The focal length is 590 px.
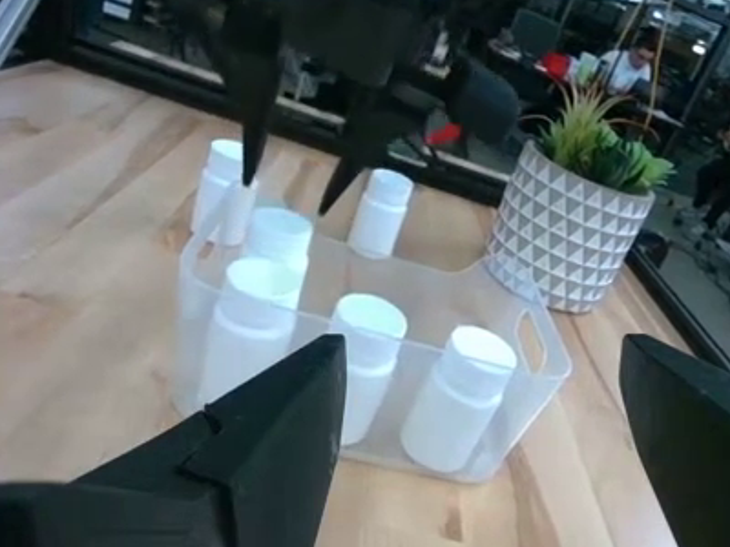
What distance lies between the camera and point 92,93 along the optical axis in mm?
659

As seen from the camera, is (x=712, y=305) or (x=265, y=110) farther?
(x=712, y=305)

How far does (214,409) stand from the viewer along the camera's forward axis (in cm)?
7.7

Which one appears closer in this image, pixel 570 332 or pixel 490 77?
pixel 490 77

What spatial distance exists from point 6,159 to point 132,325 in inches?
8.58

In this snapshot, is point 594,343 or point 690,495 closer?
point 690,495

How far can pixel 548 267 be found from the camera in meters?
0.52

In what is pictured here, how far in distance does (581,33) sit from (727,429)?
432.3 centimetres

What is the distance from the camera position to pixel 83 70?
2.354ft

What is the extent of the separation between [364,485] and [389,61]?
202 millimetres

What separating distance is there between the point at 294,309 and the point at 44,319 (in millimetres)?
144

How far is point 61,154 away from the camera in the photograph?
513mm

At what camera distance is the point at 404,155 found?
0.74 meters

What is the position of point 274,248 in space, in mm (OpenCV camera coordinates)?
(-44, -13, 307)

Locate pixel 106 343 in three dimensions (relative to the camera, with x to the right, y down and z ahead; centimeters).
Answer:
(-13.6, 3.7, 33.6)

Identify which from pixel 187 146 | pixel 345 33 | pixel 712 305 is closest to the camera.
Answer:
pixel 345 33

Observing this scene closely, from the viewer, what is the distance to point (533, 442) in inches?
14.37

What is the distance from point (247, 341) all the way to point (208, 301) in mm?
25

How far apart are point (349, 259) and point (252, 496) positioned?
391 mm

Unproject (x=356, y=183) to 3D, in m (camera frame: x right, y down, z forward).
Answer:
(-0.007, -0.101, 0.671)

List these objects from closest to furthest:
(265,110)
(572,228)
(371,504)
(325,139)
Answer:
(371,504)
(265,110)
(572,228)
(325,139)

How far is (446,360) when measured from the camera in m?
0.28

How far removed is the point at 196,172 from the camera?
22.38 inches
